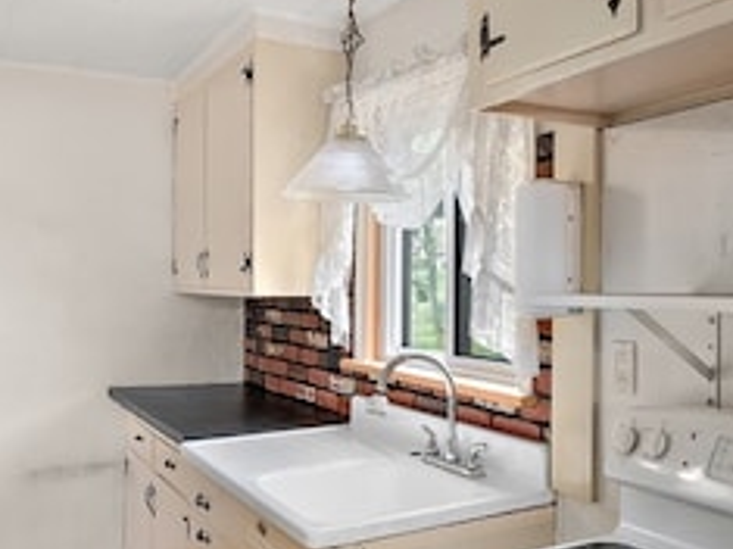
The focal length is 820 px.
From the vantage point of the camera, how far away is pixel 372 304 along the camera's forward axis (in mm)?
2905

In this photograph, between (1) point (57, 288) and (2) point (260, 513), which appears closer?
(2) point (260, 513)

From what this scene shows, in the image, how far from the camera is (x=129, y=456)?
11.6 feet

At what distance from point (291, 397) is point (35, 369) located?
119 centimetres

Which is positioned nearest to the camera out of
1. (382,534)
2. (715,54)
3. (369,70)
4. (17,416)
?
(715,54)

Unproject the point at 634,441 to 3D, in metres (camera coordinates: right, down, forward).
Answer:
(0.53, 0.33, 1.55)

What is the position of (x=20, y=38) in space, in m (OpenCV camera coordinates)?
(-1.34, -0.91, 3.43)

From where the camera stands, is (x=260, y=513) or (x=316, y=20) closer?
(x=260, y=513)

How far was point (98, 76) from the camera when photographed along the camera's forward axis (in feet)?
12.9

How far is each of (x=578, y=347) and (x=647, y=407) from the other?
8.8 inches

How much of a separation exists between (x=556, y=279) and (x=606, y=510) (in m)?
0.51

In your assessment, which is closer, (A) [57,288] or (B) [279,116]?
(B) [279,116]

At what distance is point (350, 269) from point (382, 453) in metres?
0.73

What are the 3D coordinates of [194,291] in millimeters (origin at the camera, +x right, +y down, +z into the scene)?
(-736, 87, 3716)

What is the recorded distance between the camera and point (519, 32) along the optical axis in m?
1.51

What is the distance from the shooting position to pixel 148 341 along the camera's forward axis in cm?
400

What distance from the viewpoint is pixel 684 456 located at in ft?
4.75

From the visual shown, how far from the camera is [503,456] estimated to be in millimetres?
2033

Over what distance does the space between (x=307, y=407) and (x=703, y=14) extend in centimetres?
249

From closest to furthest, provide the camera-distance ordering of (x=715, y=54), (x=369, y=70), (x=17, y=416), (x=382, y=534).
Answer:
(x=715, y=54) < (x=382, y=534) < (x=369, y=70) < (x=17, y=416)

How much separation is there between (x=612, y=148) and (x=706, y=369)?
0.54 metres

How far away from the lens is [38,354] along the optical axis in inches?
150

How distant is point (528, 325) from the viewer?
77.9 inches
